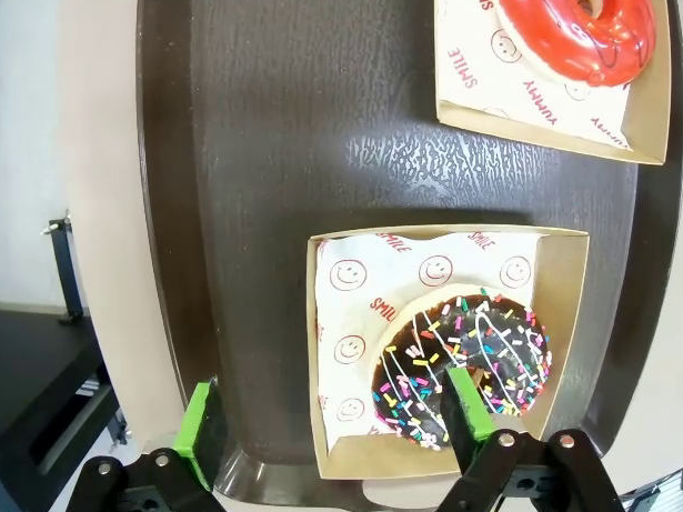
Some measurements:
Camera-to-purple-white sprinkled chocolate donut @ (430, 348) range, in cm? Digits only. 17.2
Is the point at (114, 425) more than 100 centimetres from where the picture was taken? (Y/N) Y
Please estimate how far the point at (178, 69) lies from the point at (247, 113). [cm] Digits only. 4.2
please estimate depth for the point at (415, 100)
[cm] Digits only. 18.1
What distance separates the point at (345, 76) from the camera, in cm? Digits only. 17.8
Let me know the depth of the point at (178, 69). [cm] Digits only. 17.0
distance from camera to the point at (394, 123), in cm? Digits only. 18.4
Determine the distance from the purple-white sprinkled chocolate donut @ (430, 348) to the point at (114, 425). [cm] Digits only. 149.2
